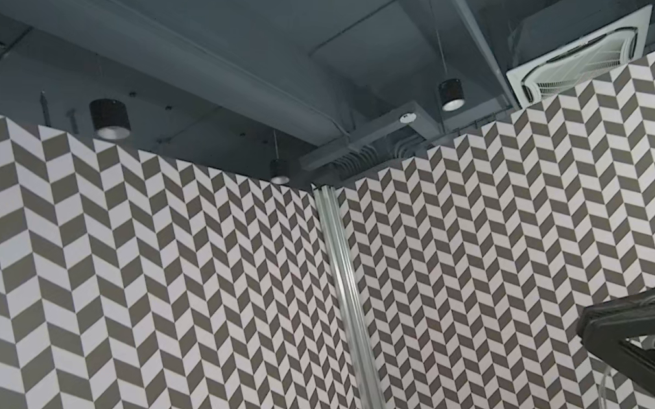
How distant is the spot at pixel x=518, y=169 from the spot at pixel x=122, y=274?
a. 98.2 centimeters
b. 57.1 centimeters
b
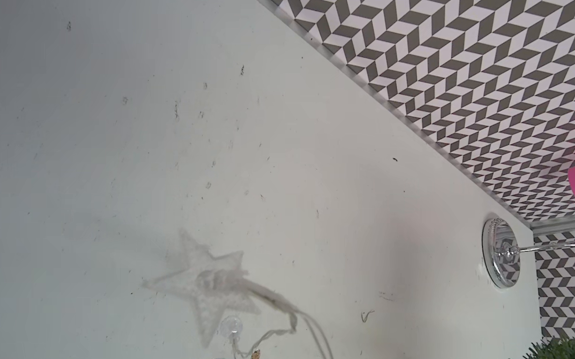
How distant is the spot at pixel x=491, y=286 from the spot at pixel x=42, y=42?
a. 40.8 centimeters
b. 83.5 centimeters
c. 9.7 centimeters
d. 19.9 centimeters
b
